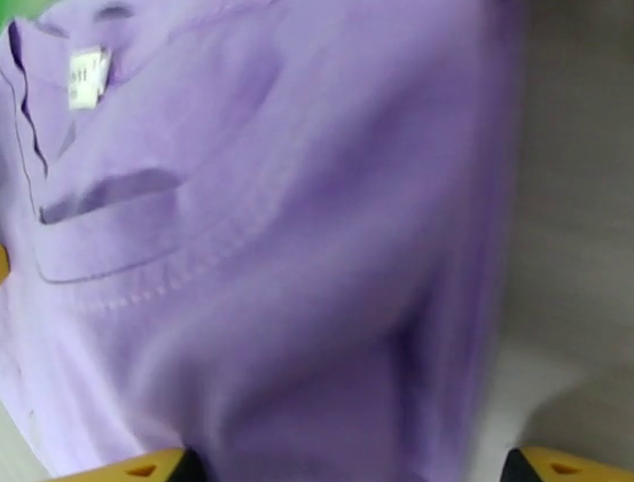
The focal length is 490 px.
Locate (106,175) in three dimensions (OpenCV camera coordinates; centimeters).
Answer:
(-5.4, -1.7, 11.4)

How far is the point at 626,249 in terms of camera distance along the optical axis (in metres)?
0.07

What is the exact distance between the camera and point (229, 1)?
0.10 metres

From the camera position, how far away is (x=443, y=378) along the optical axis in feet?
0.29

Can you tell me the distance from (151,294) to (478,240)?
0.221 ft

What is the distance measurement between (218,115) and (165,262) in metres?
0.03

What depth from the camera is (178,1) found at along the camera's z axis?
0.11 meters

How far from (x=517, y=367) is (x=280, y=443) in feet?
0.16

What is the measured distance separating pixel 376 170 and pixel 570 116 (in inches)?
1.50

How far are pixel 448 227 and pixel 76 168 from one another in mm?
102

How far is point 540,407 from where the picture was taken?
86mm

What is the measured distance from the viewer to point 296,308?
0.08 m

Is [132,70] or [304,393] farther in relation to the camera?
[132,70]

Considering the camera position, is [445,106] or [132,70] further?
[132,70]

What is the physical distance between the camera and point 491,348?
0.300 feet

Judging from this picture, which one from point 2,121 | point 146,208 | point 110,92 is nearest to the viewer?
point 146,208

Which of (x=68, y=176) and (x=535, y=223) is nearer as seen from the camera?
(x=535, y=223)

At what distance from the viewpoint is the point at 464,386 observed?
90mm

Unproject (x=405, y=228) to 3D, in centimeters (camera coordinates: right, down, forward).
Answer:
(1.5, -0.2, 8.0)

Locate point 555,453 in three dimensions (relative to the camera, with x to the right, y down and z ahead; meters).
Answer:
(0.045, 0.042, 0.078)

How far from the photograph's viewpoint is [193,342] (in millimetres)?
91

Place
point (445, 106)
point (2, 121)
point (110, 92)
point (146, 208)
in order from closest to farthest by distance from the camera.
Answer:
1. point (445, 106)
2. point (146, 208)
3. point (110, 92)
4. point (2, 121)

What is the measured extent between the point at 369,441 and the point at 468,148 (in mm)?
58
